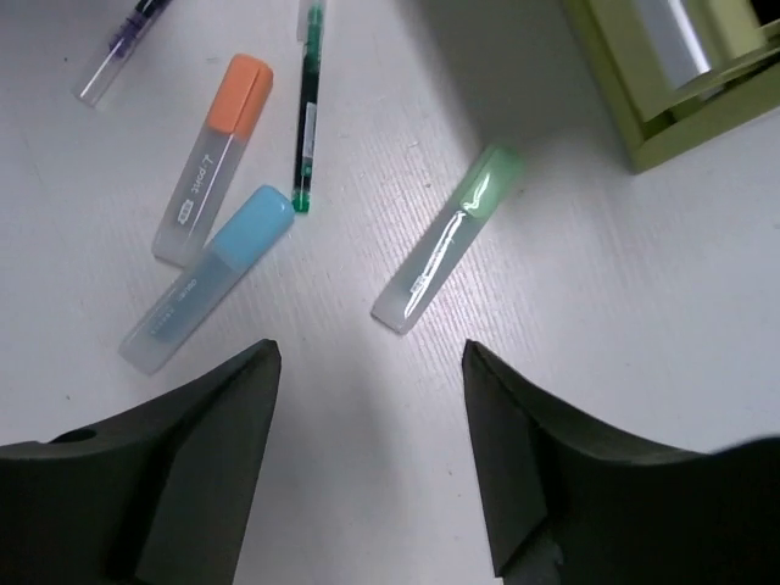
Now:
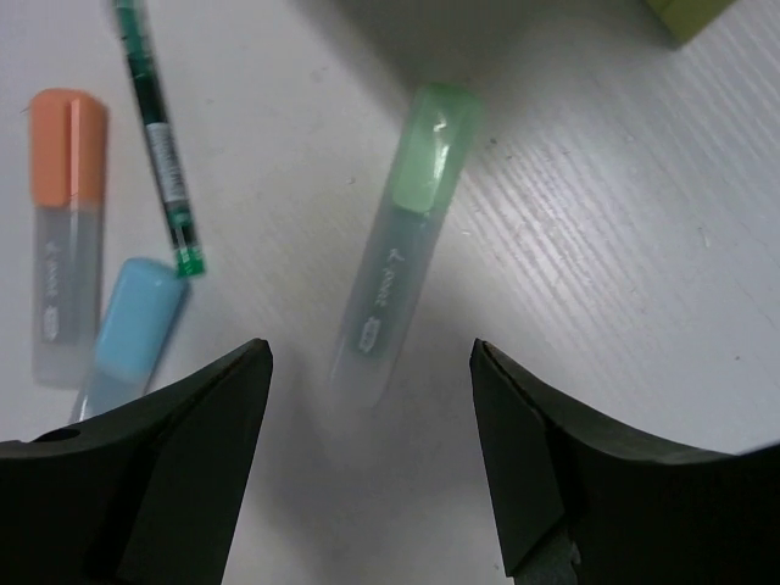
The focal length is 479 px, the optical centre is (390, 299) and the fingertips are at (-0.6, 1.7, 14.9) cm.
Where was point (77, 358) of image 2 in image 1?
[190, 245]
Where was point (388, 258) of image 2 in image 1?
[443, 239]
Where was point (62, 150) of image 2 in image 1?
[243, 97]
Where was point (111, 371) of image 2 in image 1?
[224, 256]
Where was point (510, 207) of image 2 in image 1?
[520, 234]
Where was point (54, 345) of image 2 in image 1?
[179, 229]
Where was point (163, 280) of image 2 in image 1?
[287, 207]
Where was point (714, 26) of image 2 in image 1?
[654, 170]
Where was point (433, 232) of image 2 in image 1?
[475, 231]
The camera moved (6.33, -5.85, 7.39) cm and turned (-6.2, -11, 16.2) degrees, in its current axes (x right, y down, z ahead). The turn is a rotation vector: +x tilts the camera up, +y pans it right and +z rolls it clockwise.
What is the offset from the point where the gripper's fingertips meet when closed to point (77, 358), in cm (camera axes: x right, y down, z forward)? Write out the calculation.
Match in image 1: (190, 245)
Lens distortion: small
With the camera's turn undone = (190, 245) rotated by (6.2, 11, -16.2) degrees = (275, 240)
Shift in x = 275 - 77 = 198 px
Pixels from centre = 275 - 390 = -115 px
Depth = (focal length × move right - pixels from centre × move ahead) / shift = (479 × 6.33 - (-115) × 7.39) / 198 = (3032.07 - (-849.85)) / 198 = 3881.92 / 198 = 19.6 cm
Right of the camera ≈ -13.0 cm
Down from the camera ≈ 2.5 cm
From the fingertips = (right, down, depth) - fingertips = (-13.0, 2.5, 19.6) - (-0.6, 1.7, 14.9) = (-12.4, 0.8, 4.7) cm
Between the fingers? no
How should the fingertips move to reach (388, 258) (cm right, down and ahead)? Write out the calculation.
Match in image 1: (443, 239)
Lens distortion: small
With the camera's turn undone = (443, 239) rotated by (6.2, 11, -16.2) degrees = (512, 156)
Shift in x = 512 - 388 = 124 px
Pixels from centre = 512 - 390 = 122 px
Depth = (focal length × move right - pixels from centre × move ahead) / shift = (479 × 6.33 - 122 × 7.39) / 124 = (3032.07 - 901.58) / 124 = 2130.49 / 124 = 17.2 cm
Right of the camera = (x - centre x) × depth / focal length = (388 - 390) × 17.2 / 479 = -0.1 cm
Down from the camera = (y - centre y) × depth / focal length = (258 - 299) × 17.2 / 479 = -1.5 cm
From the fingertips = (right, down, depth) - fingertips = (-0.1, -1.5, 17.2) - (-0.6, 1.7, 14.9) = (0.5, -3.2, 2.3) cm
Between the fingers? no
